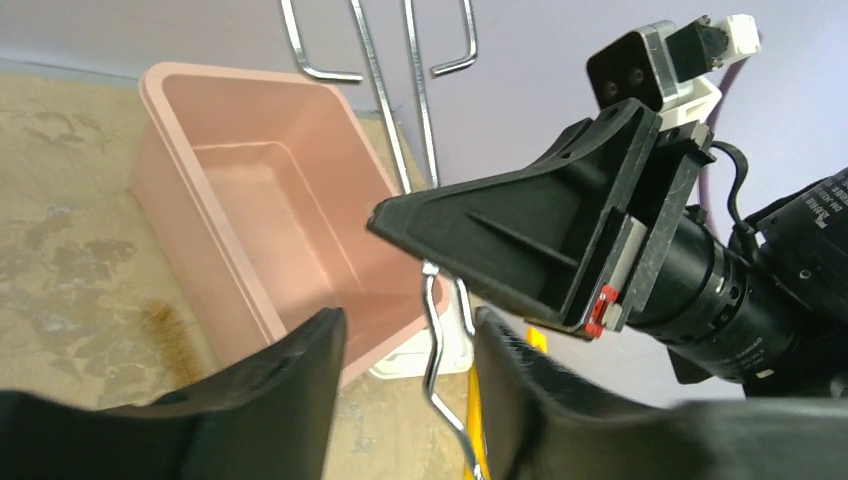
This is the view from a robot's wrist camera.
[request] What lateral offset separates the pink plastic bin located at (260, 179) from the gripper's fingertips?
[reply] 20.2 centimetres left to line up with the pink plastic bin located at (260, 179).
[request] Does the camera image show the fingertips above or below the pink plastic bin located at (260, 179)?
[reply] In the camera image, the fingertips are below the pink plastic bin located at (260, 179).
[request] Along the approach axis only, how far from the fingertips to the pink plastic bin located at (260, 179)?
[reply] 33.5 centimetres more.
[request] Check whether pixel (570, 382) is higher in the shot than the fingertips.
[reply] No.
